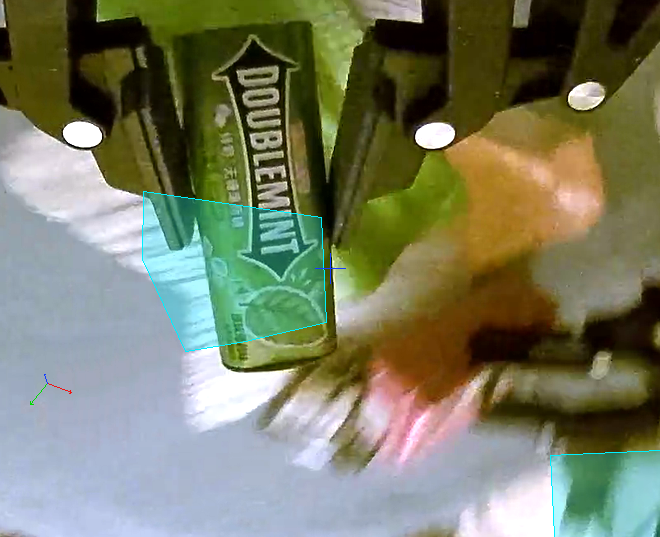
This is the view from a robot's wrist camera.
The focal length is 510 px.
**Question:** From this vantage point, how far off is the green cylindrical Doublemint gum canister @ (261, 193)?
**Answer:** roughly 10.5 cm

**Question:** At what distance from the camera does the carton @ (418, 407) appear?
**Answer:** roughly 17.6 cm

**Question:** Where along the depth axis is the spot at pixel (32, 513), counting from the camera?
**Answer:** roughly 20.7 cm

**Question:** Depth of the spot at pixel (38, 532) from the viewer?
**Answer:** roughly 21.6 cm

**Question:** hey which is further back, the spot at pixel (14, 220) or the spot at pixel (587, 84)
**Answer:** the spot at pixel (14, 220)

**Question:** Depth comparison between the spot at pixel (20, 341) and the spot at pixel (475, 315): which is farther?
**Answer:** the spot at pixel (475, 315)

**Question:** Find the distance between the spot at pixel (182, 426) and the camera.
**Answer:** roughly 21.4 cm

